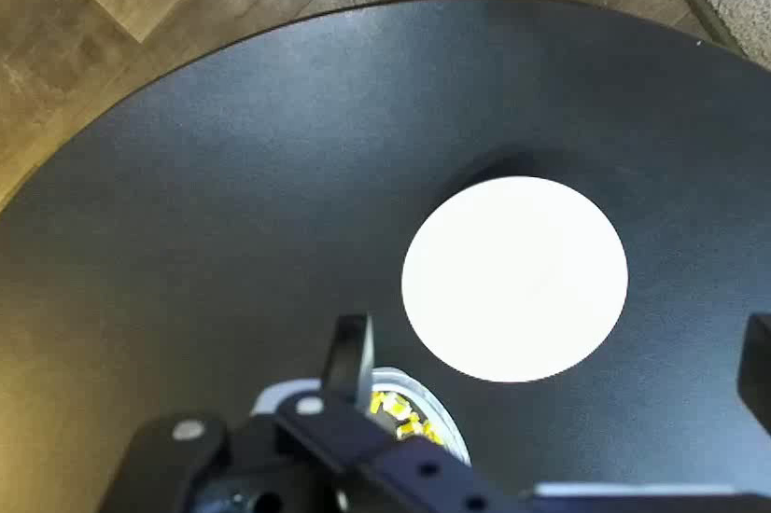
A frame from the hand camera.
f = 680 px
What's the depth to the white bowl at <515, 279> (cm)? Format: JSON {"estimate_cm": 55.9}
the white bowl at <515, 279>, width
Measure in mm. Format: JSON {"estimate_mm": 177}
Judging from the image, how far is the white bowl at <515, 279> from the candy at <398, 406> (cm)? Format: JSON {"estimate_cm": 16.1}
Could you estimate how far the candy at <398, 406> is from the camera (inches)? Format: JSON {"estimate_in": 24.2}
